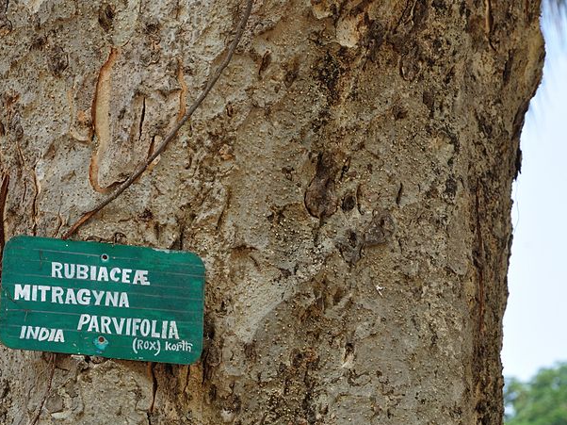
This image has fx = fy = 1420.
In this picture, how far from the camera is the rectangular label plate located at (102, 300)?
1.77 metres
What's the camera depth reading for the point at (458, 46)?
1.98 metres
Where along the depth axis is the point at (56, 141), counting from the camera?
1.86 metres
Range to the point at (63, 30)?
1.89 metres
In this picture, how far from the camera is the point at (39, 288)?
1.77 metres
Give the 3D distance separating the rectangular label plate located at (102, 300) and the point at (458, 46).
0.63 metres
